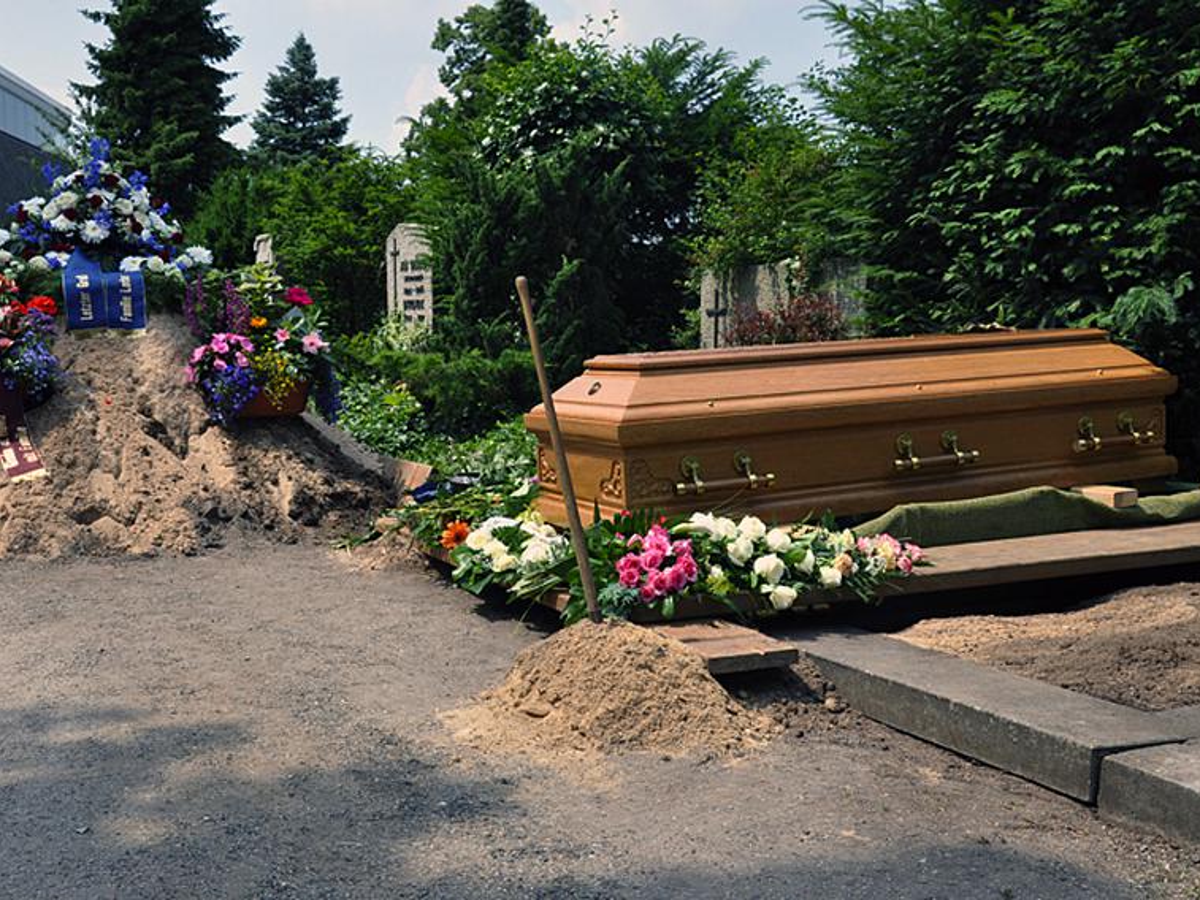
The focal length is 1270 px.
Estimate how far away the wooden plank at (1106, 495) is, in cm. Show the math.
Edge pixels: (1074, 490), (1138, 494)
Physical size ≈ 29.5 cm
Apparent size = √((1138 - 1074)² + (494 - 490)²) = 64 px
Distance from the camera = focal length × physical size / apparent size = 1270 × 29.5 / 64 = 585.4 cm
